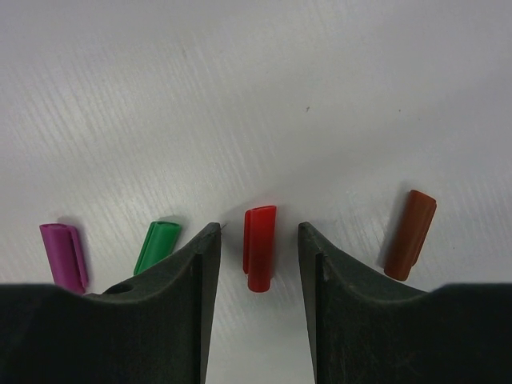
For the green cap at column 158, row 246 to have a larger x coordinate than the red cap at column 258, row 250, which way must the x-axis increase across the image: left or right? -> left
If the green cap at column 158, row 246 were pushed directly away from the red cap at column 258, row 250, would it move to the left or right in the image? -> left
